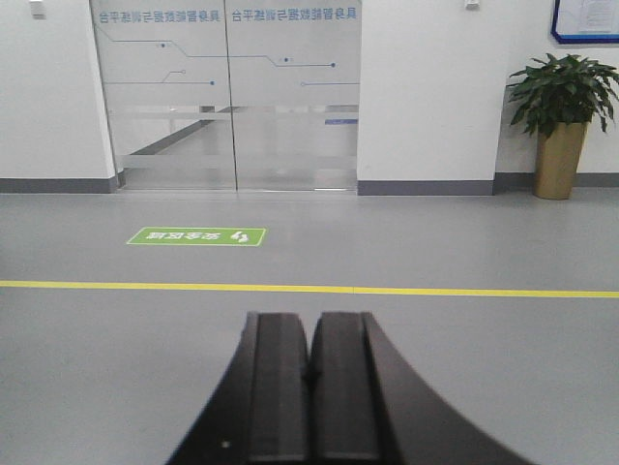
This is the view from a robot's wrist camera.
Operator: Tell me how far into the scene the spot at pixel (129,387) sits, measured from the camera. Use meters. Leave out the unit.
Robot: 1.529
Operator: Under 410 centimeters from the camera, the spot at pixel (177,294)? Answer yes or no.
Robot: yes
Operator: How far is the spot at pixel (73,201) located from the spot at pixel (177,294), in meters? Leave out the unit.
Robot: 1.797
